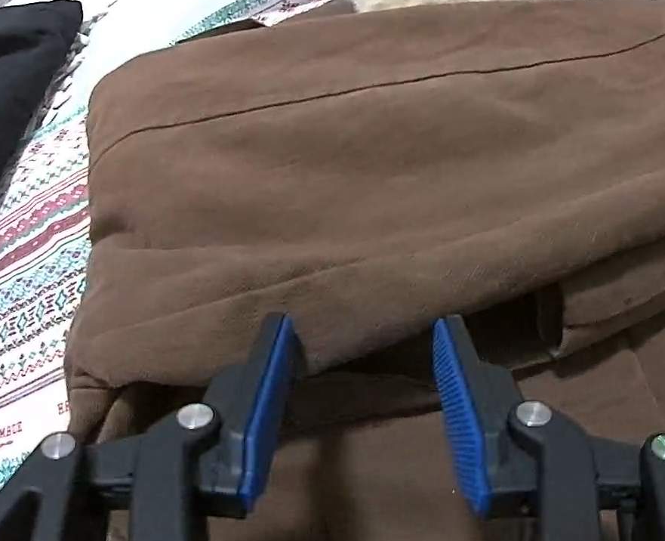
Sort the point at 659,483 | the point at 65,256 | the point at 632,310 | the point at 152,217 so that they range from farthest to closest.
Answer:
the point at 65,256
the point at 152,217
the point at 632,310
the point at 659,483

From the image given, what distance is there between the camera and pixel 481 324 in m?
0.15

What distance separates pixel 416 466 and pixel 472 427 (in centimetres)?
6.3

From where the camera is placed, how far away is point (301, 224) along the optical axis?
0.529ft

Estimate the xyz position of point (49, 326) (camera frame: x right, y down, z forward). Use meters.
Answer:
(-0.156, 0.035, 0.222)

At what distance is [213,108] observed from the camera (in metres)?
0.19

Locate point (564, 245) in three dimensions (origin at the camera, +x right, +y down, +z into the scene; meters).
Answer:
(0.068, -0.006, 0.125)

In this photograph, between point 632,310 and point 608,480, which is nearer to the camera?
point 608,480

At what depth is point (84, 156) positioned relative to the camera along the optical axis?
0.30 metres

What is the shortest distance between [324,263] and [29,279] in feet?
0.69

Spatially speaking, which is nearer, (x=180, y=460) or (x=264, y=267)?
(x=180, y=460)

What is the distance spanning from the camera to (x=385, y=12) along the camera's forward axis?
0.21 meters

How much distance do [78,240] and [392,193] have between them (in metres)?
0.20

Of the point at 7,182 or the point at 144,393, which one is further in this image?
the point at 7,182

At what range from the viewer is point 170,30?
1.321 feet

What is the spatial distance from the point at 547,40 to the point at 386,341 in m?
0.17

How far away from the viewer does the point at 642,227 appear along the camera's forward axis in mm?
122

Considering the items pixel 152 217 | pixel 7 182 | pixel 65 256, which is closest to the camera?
pixel 152 217

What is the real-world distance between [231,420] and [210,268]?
0.07 m

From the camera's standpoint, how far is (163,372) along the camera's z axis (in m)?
0.13

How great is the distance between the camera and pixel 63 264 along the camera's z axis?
0.804 feet

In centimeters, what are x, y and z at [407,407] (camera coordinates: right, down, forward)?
(2.4, 4.5, 14.7)

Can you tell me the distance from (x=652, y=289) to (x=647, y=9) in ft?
0.57
